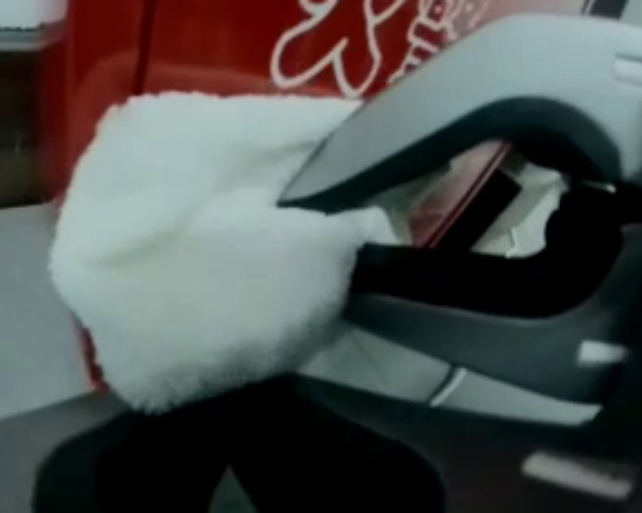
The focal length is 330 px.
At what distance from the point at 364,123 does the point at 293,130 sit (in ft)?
0.063

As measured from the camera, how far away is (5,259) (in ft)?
0.585

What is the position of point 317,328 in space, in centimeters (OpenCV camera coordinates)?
(-0.1, 2.0, 9.6)

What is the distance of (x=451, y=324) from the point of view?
9.2 cm

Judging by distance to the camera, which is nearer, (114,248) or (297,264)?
(114,248)

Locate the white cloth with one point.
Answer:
(188, 253)

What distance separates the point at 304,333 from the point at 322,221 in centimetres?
3.2

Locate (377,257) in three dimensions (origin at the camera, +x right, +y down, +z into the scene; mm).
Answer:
(17, 0, 104)

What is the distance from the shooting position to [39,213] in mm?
211

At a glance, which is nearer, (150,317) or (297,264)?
(150,317)

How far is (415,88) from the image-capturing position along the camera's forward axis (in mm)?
81

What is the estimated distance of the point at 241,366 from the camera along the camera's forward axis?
0.096 metres

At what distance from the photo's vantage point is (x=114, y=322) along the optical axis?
0.064 meters

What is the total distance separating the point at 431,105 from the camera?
0.268 ft

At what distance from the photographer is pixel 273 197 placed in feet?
0.315

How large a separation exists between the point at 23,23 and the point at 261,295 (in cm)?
25.4

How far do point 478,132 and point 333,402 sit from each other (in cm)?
7.3
